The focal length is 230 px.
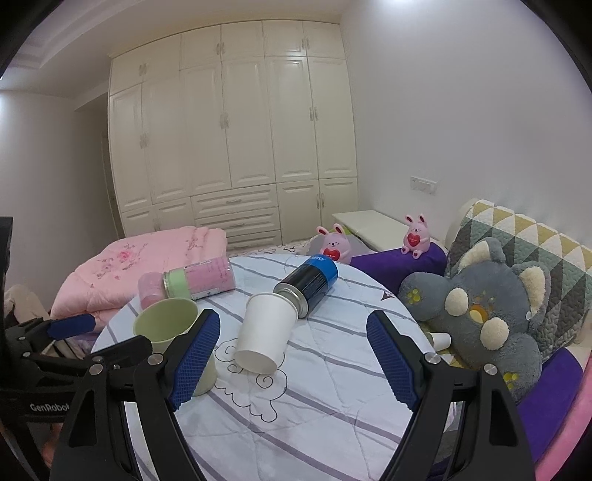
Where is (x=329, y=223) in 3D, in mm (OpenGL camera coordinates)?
(367, 305, -2207)

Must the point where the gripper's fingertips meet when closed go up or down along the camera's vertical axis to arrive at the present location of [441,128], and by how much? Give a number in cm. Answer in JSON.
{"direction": "up", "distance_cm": 72.2}

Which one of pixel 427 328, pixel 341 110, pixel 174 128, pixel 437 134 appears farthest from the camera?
pixel 341 110

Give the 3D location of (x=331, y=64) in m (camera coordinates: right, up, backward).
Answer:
(0.377, 1.820, -1.599)

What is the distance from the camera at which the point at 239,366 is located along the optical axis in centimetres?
26.3

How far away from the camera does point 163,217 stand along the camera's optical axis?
6.168 ft

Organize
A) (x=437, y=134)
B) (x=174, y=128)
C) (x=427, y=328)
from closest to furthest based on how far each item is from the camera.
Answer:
(x=427, y=328), (x=437, y=134), (x=174, y=128)

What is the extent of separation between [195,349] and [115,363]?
0.213 feet

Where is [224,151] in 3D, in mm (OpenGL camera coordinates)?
(-583, 891, -1786)

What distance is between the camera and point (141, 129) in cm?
152.8

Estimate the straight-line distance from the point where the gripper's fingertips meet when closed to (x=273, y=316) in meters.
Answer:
0.15

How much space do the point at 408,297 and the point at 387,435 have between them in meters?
0.63

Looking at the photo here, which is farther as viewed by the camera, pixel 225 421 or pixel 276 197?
pixel 276 197

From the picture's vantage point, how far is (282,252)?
1626 millimetres

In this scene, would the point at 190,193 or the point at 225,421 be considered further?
the point at 190,193

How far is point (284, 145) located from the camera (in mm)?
1861

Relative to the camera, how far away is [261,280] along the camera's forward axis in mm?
461

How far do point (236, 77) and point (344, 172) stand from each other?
136.1 centimetres

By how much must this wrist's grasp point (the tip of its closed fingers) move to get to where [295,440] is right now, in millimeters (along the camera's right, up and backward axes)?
(2, -142, -37)

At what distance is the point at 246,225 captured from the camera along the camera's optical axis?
81.18 inches

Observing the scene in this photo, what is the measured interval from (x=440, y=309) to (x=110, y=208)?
3905 millimetres

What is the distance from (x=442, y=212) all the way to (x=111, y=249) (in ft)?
6.67

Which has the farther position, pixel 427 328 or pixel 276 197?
pixel 276 197

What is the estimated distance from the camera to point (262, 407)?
0.21 meters

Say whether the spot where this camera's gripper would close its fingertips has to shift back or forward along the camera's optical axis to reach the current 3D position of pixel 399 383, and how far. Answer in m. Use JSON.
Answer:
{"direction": "back", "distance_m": 0.057}

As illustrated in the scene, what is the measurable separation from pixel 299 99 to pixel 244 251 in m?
1.50

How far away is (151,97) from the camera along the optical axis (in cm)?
142.9
